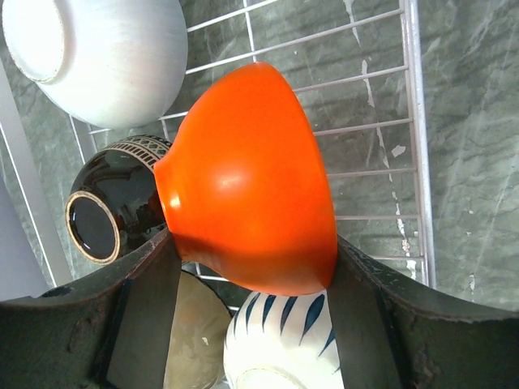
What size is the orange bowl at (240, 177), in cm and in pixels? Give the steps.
True size ≈ 8.9 cm
Edge pixels: (212, 86), (276, 294)
Apparent size = √((276 − 212)² + (294 − 86)²) = 218 px
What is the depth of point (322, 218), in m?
0.108
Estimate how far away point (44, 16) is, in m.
0.168
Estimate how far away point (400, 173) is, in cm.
21.6
